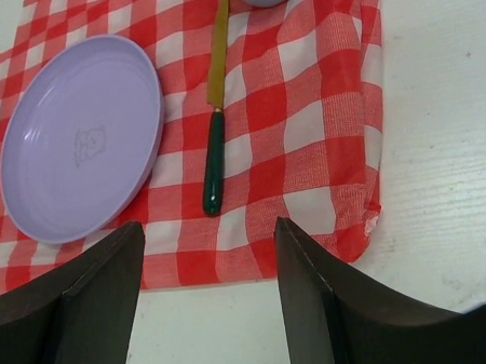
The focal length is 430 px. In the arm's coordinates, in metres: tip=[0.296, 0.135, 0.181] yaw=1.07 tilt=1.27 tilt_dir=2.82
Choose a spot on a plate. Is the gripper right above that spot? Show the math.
Plate: pixel (83, 135)
Going straight down, the gripper lands at: (334, 273)
Offset right in the image ≈ -0.224 m
Offset up in the image ≈ 0.142 m
Image right, in the arm's axes = (cos(yaw), sin(yaw)) = (cos(1.07), sin(1.07)) = (0.480, 0.877)
Image up, in the arm's axes = (-sin(yaw), cos(yaw)) = (-0.877, 0.480)
Move = offset right * image right + offset up * image up = -0.224 * (0.480, 0.877) + 0.142 * (-0.877, 0.480) = (-0.232, -0.128) m
New position = tip + move = (0.296, 0.135) + (-0.232, -0.128) = (0.064, 0.007) m
Distance to move = sqrt((-0.232)^2 + (-0.128)^2) = 0.265 m
Lined up (within 0.02 m)? 0.265 >= 0.02, so no
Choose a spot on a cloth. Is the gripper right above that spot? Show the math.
Cloth: pixel (304, 59)
Going straight down, the gripper lands at: (334, 273)
Offset right in the image ≈ 0.004 m
Offset up in the image ≈ 0.138 m
Image right, in the arm's axes = (cos(yaw), sin(yaw)) = (cos(1.07), sin(1.07)) = (0.480, 0.877)
Image up, in the arm's axes = (-sin(yaw), cos(yaw)) = (-0.877, 0.480)
Move = offset right * image right + offset up * image up = 0.004 * (0.480, 0.877) + 0.138 * (-0.877, 0.480) = (-0.119, 0.070) m
New position = tip + move = (0.296, 0.135) + (-0.119, 0.070) = (0.177, 0.205) m
Distance to move = sqrt((-0.119)^2 + 0.070^2) = 0.138 m
Lined up (within 0.02 m)? 0.138 >= 0.02, so no
